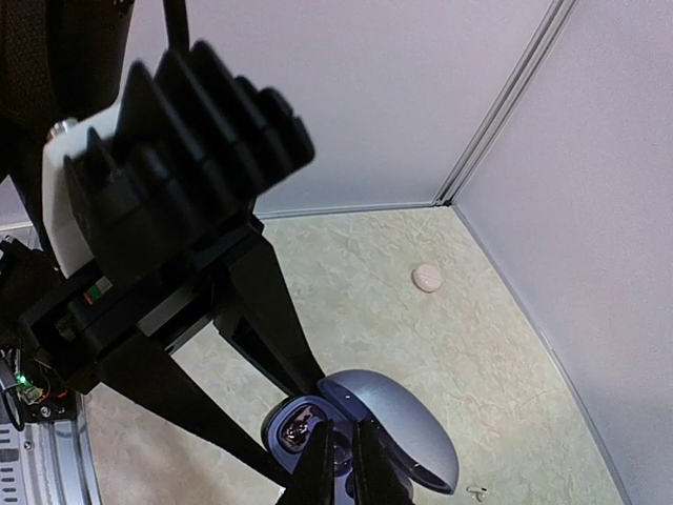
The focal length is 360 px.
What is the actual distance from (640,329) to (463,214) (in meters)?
0.46

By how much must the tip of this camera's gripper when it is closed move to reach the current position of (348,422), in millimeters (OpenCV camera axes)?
(2, 3, 14)

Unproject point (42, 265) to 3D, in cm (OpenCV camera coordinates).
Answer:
(-27.4, 1.4, 25.5)

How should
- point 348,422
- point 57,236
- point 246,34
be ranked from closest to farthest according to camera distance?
1. point 57,236
2. point 348,422
3. point 246,34

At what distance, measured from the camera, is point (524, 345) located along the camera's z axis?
0.56 m

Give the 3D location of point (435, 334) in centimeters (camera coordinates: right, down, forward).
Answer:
(14.8, 12.6, 52.0)

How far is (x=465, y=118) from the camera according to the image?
62.9 centimetres

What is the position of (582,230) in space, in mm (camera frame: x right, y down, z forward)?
(424, -35, 524)

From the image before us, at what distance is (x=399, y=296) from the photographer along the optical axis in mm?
547

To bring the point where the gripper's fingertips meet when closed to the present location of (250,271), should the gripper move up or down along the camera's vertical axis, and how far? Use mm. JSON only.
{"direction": "up", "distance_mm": 46}

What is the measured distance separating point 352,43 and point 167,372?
47.0 cm

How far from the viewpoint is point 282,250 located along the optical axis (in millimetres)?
534

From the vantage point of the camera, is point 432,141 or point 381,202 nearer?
point 432,141

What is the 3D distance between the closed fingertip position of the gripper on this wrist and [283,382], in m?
0.06

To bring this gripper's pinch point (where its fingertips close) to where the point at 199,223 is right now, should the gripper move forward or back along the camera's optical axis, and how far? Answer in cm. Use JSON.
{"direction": "back", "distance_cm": 5.2}

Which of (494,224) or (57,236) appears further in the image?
(494,224)

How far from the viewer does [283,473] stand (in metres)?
0.10

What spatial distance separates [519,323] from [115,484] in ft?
2.16

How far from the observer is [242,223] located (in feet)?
0.40

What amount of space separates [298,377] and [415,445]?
4.6 cm

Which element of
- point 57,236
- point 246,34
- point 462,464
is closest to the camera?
point 57,236

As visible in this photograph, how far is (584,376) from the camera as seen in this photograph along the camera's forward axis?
52.8cm

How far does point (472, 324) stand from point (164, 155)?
1.919ft

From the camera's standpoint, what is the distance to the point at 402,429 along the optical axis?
0.320 ft

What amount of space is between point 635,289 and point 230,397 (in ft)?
2.02

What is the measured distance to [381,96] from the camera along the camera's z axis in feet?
1.72

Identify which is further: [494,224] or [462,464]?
[494,224]
